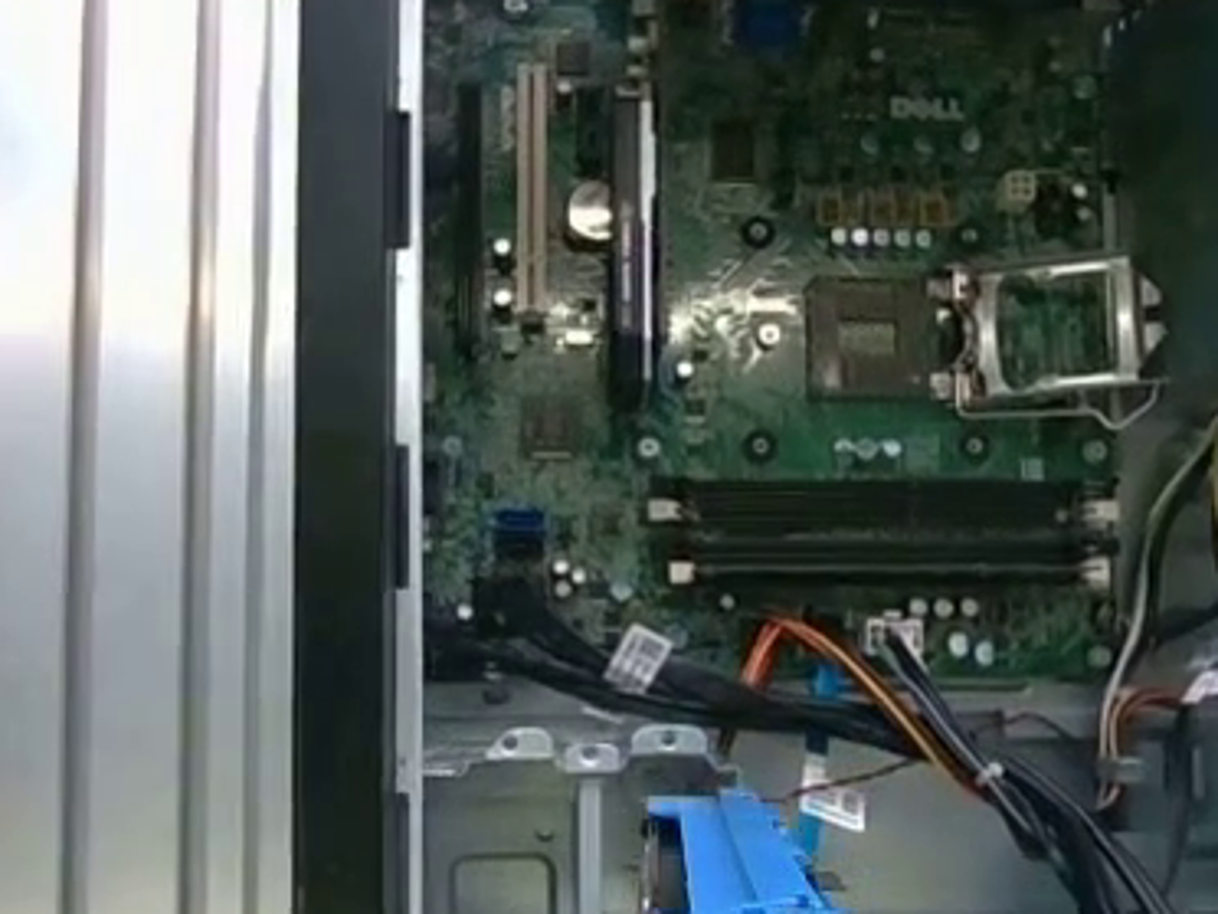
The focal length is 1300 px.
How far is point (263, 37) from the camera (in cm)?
46.2
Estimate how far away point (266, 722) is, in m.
0.446
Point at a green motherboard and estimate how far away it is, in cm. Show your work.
Position in the image: (715, 414)
Opposite edges: (757, 618), (780, 22)
Apparent size = sqrt((780 - 757)**2 + (618 - 22)**2) = 596 px
Real size ~ 20.9 cm
Distance = focal length * real size / apparent size = 1300 * 20.9 / 596 = 45.6 cm
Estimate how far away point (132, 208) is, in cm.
45.4
